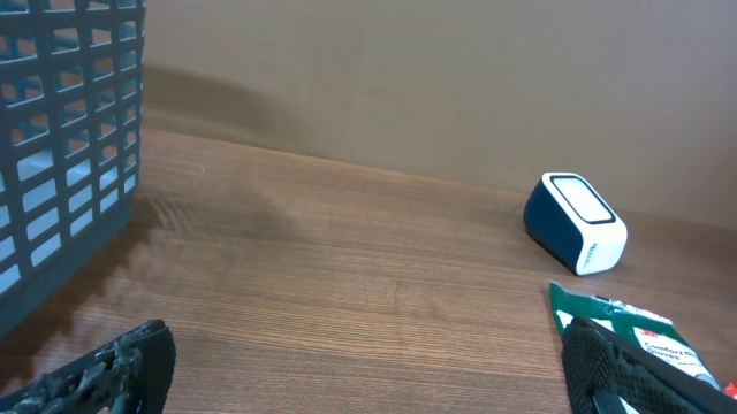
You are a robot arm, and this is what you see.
how much distance between gripper fingers and the packet at x=633, y=322
(Unit: centimeters) Leave out the unit.
41.6
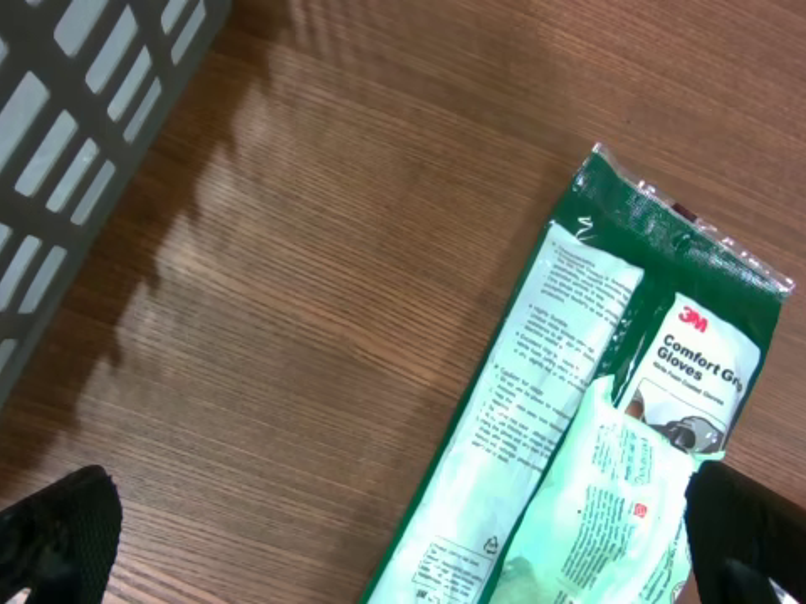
how much distance between gripper fingers and the grid
(Unit: centimeters) Leave out the unit.
13.3
